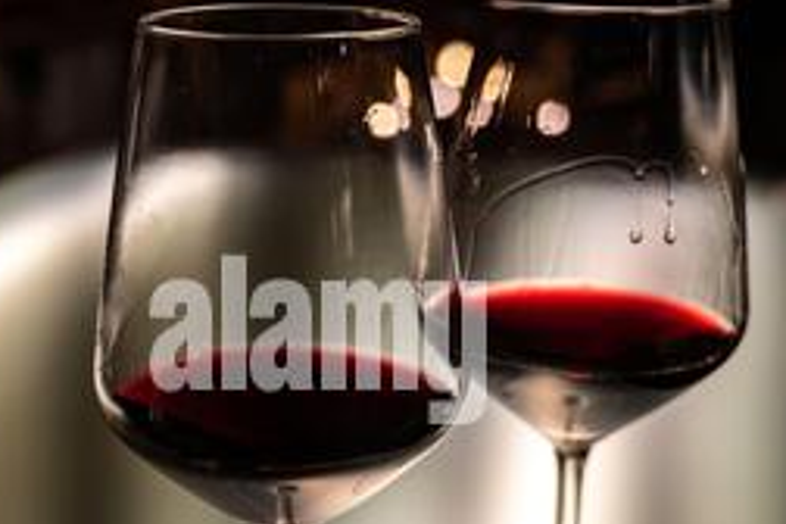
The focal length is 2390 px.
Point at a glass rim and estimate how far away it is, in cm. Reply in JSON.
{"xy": [279, 35], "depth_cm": 58.0}
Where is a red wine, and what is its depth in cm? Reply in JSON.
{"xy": [282, 435], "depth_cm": 60.1}
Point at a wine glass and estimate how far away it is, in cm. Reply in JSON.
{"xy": [279, 372], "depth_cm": 61.5}
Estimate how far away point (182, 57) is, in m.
0.593
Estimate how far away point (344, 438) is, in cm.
60.2
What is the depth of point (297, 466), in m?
0.596
